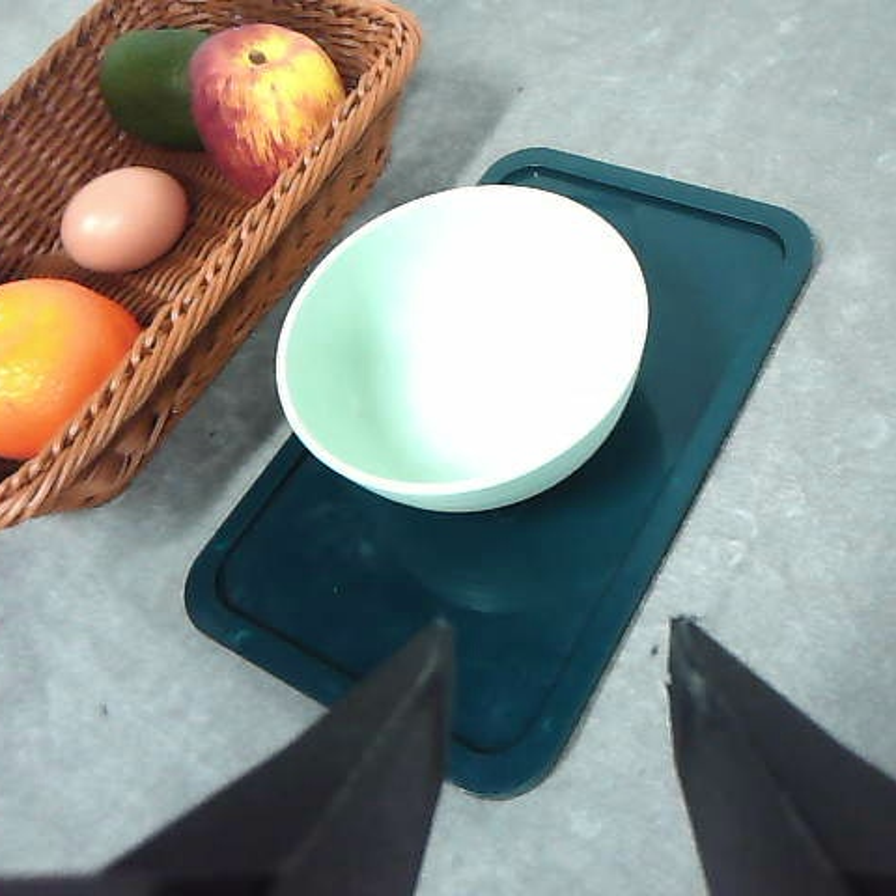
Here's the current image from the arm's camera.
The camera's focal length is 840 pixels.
what's the real distance the dark tray at (320, 577) to the egg at (124, 219)
(Unit: millimeters) Just the number. Answer: 196
Do you know how wide the egg is, in millimeters? Just the number. Answer: 59
gripper aperture needed for the red-yellow apple, in millimeters? Just the number. Answer: 66
